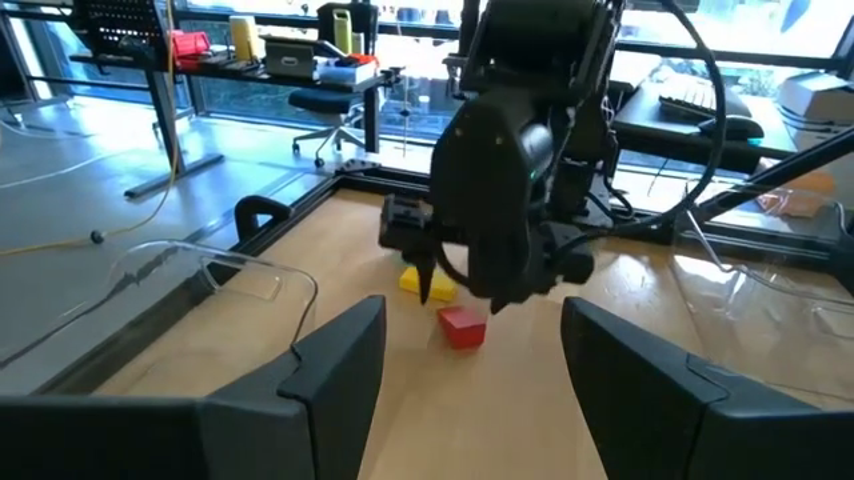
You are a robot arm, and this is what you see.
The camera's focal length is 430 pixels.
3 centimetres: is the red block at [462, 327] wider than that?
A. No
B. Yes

B

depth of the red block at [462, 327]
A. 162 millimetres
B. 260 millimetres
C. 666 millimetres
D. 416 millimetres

D

